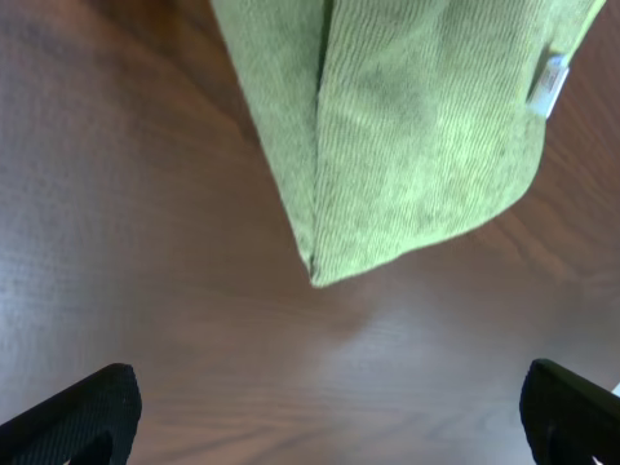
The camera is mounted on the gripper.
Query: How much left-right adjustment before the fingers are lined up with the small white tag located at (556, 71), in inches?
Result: right by 4.1
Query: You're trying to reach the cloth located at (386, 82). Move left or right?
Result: right
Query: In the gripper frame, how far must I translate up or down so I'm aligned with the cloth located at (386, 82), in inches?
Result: up by 2.2
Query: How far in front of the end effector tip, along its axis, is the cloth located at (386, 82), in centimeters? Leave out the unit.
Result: 8.9
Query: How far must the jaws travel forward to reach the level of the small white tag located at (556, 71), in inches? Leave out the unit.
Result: 4.9
